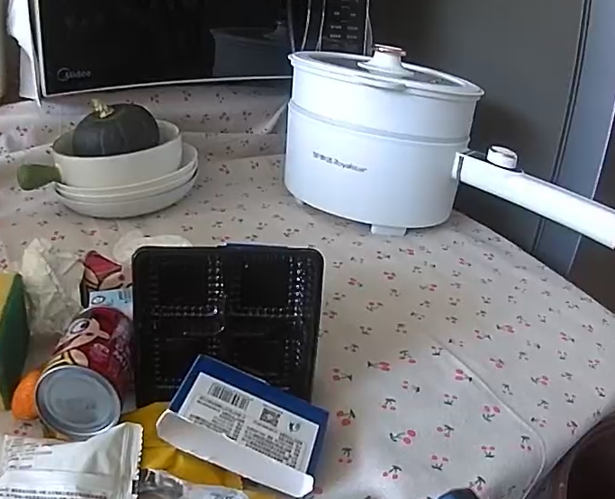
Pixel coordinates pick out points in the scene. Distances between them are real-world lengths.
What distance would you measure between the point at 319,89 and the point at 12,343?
412mm

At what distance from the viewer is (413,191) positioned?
2.002ft

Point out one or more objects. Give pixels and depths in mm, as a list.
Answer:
- can (85, 376): 277 mm
- ribbed black tray (228, 322): 342 mm
- blue box (248, 423): 301 mm

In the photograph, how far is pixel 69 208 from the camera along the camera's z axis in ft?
1.879

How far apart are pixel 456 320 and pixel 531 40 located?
0.464 meters

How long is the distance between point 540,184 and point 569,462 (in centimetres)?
30.9

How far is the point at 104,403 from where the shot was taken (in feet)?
0.927

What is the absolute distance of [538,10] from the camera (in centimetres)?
67.6

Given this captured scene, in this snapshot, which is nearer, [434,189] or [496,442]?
[496,442]

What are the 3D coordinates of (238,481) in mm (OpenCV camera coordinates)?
(-36, 130, 290)

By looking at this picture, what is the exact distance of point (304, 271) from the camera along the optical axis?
13.53 inches

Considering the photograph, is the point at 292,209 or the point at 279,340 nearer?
the point at 279,340

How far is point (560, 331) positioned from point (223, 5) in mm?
539

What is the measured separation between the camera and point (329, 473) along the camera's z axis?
0.315m

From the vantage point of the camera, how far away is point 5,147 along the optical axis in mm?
622

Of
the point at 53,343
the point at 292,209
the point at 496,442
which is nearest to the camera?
the point at 496,442

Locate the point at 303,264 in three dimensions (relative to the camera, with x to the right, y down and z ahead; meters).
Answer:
(-0.002, 0.009, 0.342)

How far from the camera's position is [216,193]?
0.674 meters
